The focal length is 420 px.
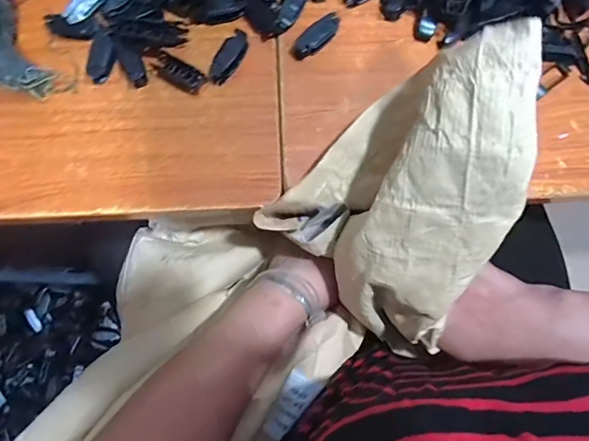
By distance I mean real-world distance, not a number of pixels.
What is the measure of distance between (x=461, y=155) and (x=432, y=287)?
0.09 meters

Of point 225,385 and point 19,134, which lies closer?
point 225,385

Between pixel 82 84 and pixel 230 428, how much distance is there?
1.009 feet

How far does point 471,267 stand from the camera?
0.907 feet

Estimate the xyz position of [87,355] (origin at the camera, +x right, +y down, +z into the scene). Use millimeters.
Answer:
(-432, 280, 883)

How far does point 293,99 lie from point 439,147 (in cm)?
15.5

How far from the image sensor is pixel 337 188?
1.118 feet

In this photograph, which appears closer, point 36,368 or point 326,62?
point 326,62

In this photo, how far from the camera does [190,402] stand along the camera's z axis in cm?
28.2

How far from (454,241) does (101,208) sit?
274 millimetres

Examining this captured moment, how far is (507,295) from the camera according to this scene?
31.1 centimetres

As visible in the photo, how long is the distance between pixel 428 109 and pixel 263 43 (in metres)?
0.18

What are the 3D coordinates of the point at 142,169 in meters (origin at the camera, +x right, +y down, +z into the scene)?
(-0.129, -0.044, 0.351)

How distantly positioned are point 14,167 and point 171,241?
162mm

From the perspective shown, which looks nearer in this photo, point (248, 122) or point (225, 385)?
point (225, 385)

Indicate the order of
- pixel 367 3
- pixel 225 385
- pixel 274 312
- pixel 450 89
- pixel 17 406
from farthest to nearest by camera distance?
pixel 17 406
pixel 367 3
pixel 274 312
pixel 225 385
pixel 450 89

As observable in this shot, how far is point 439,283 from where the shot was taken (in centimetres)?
28.4

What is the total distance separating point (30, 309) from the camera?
0.83 metres

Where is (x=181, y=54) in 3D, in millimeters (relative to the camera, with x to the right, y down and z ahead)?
(-101, -149, 362)

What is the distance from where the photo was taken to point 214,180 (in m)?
0.35

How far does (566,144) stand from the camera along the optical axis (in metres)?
0.36

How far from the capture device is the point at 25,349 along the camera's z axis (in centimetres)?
83.0

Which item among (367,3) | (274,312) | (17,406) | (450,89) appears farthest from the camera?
(17,406)
